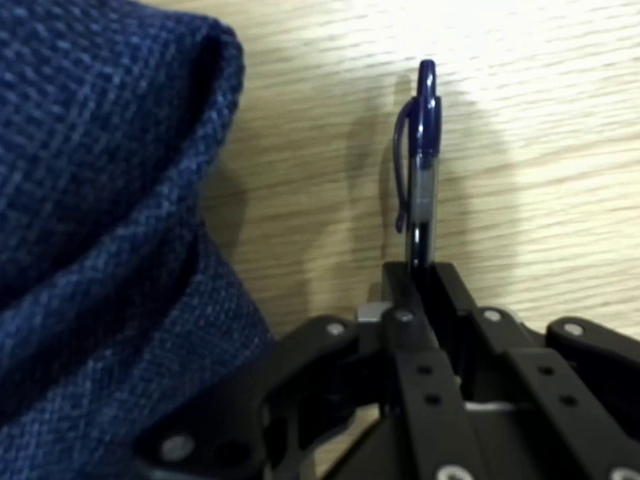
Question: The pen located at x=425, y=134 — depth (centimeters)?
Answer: Approx. 14.7 centimeters

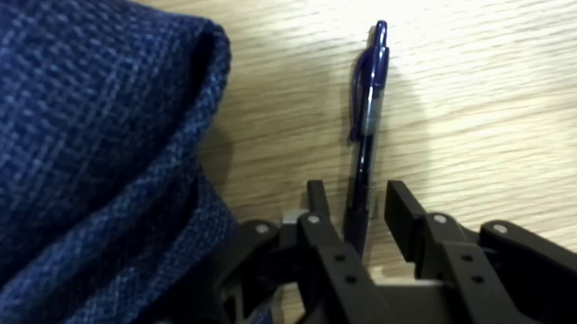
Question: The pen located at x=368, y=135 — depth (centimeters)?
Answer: Approx. 16.2 centimeters

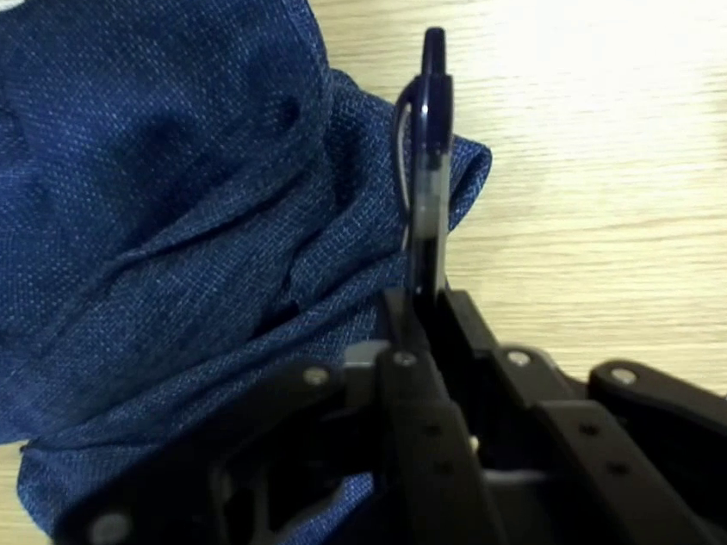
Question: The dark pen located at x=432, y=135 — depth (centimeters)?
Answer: Approx. 14.9 centimeters

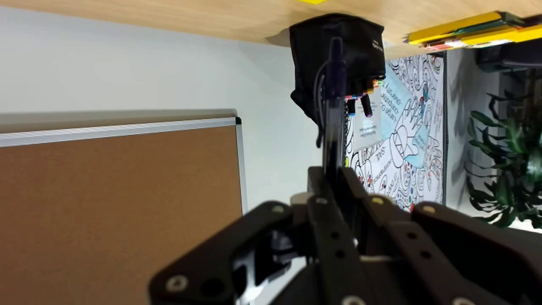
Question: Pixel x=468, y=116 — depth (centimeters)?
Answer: Approx. 226.6 centimeters

